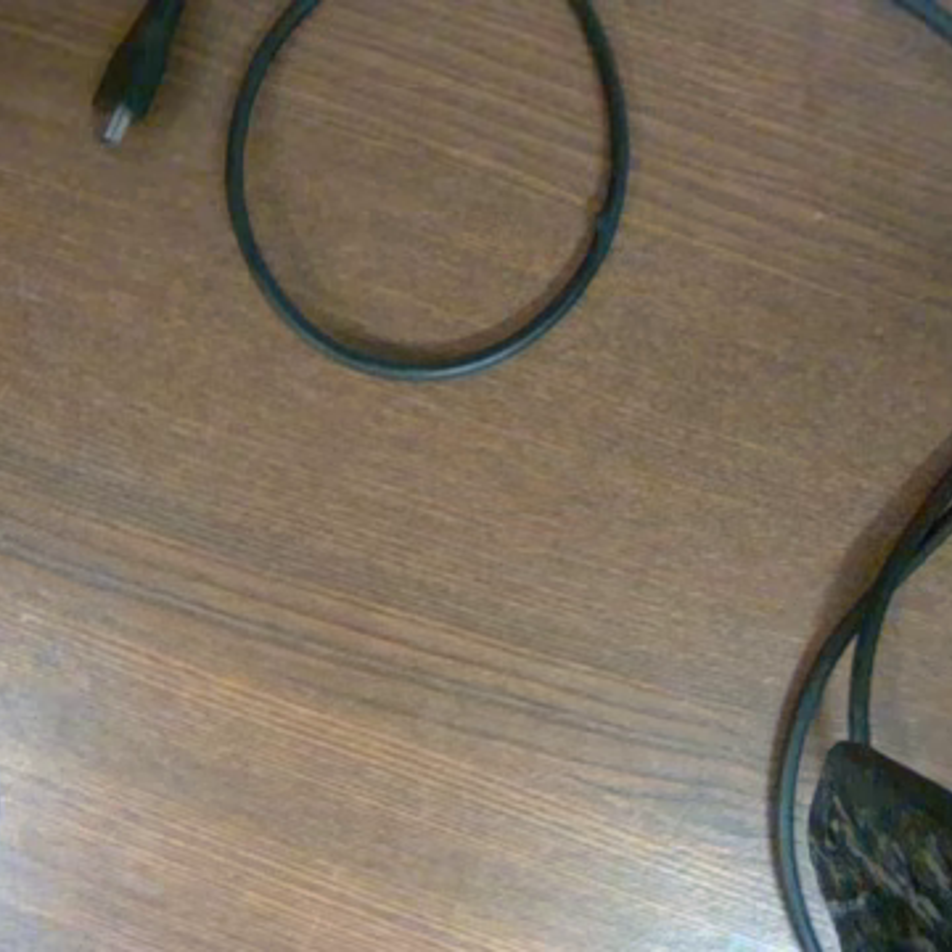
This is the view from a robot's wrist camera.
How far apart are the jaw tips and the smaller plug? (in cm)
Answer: 24.6
